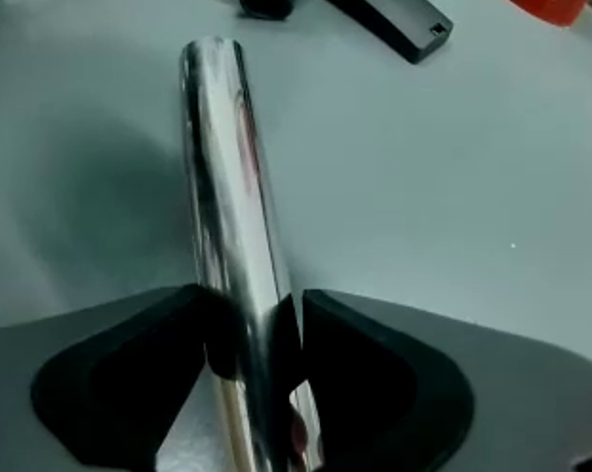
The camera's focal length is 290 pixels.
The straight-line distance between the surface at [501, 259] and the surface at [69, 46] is 14.6 in.
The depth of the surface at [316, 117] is 6.7 in.
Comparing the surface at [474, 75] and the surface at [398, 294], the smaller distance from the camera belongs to the surface at [398, 294].
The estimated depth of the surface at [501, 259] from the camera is 6.5 in.
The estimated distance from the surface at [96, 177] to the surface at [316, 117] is 5.9 in.
